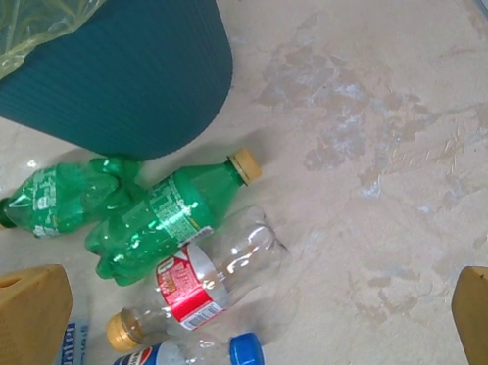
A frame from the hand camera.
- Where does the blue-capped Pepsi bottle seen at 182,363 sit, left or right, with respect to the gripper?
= left
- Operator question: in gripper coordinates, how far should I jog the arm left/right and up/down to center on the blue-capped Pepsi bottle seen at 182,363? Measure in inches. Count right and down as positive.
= (-2.4, 8.2)
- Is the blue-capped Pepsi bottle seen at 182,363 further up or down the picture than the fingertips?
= down
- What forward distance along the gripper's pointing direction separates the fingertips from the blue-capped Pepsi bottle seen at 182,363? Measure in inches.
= 4.6
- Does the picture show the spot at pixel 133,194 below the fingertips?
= no
